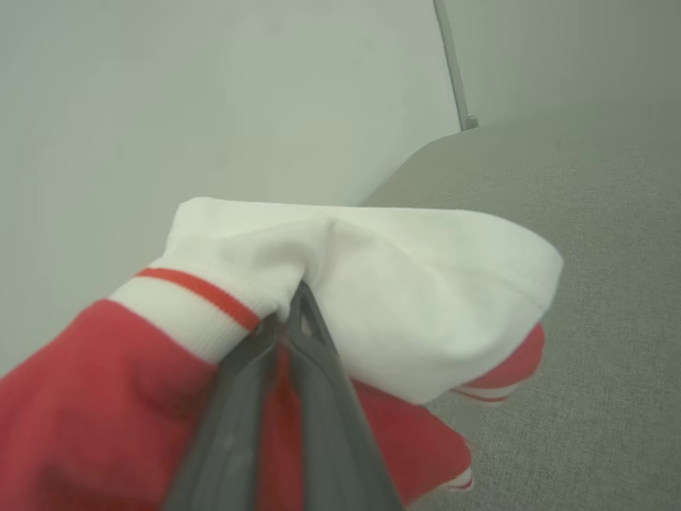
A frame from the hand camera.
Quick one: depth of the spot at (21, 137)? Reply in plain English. It's about 11.8 inches away.
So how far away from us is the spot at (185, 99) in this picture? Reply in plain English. 16.7 inches from the camera.
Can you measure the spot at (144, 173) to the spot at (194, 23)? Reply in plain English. Looks like 8.0 inches.
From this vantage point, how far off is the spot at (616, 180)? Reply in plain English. Maybe 16.2 inches.
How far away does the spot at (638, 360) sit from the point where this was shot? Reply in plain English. It's about 8.9 inches away.
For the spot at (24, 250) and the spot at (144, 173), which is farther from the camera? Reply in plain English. The spot at (144, 173), I'd say.
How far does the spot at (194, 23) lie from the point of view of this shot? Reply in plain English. Looks like 16.9 inches.
